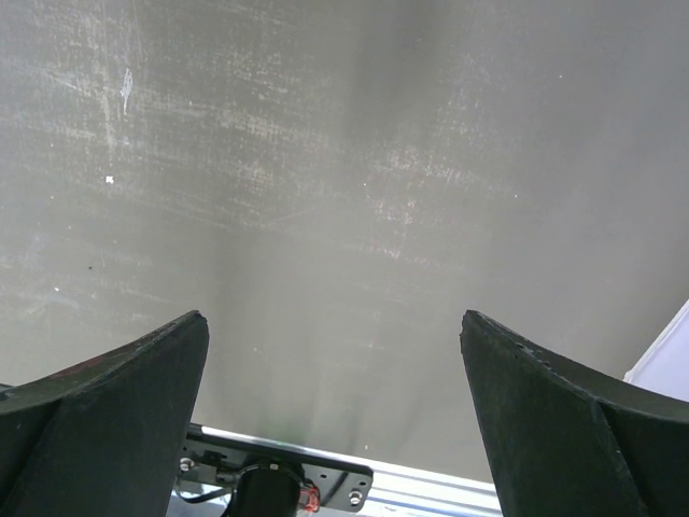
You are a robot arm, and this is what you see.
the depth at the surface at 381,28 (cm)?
About 22.1 centimeters.
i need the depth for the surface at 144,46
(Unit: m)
About 0.234 meters.
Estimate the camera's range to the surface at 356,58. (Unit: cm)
About 23.0 centimeters.
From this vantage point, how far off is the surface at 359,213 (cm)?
About 27.8 centimeters.
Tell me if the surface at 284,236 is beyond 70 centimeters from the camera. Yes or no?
No.
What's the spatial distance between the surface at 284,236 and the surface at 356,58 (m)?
About 0.122 meters.
